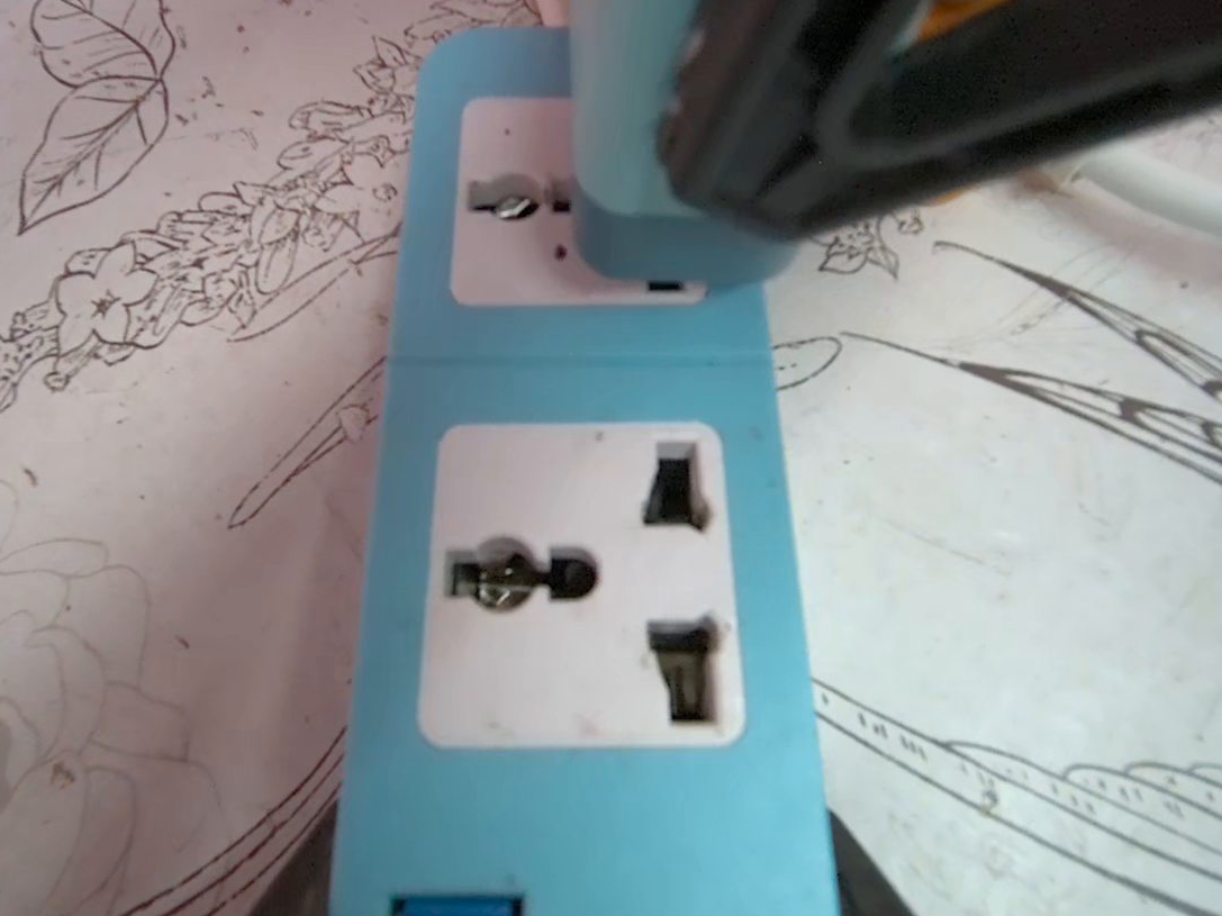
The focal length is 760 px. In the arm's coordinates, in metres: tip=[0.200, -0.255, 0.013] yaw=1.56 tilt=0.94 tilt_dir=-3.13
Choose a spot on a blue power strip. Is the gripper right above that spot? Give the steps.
Blue power strip: pixel (569, 810)
Going straight down, the gripper lands at: (589, 845)
Error right in the image ≈ -0.001 m
Error up in the image ≈ 0.003 m
Image right, in the arm's axes = (cos(yaw), sin(yaw)) = (cos(1.56), sin(1.56)) = (0.011, 1.000)
Image up, in the arm's axes = (-sin(yaw), cos(yaw)) = (-1.000, 0.011)
Move = error right × image right + error up × image up = -0.001 × (0.011, 1.000) + 0.003 × (-1.000, 0.011) = (-0.003, -0.001) m
Target = tip + move = (0.200, -0.255) + (-0.003, -0.001) = (0.197, -0.256) m
Distance to move = √((-0.003)² + (-0.001)²) = 0.003 m
Lined up (within 0.02 m)? 0.003 < 0.02, so yes
